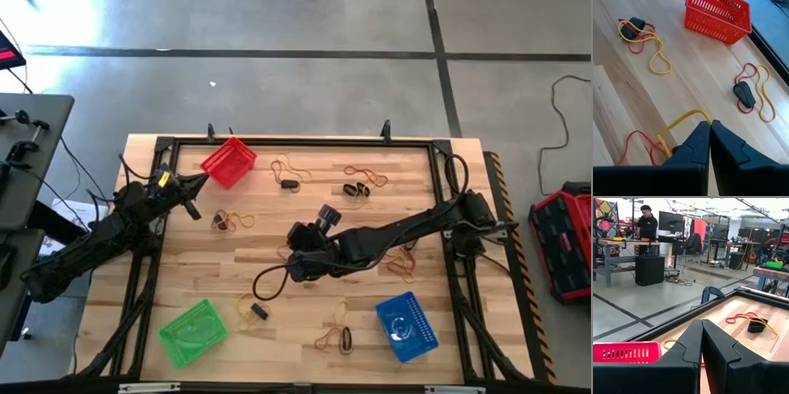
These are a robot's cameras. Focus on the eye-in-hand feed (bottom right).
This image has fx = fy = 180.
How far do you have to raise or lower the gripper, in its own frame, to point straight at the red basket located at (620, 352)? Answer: 5.1 in down in the tool frame.
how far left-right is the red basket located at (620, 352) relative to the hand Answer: 4.7 in left, roughly.
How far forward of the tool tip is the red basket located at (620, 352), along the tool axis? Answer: 5.7 in along the approach axis.
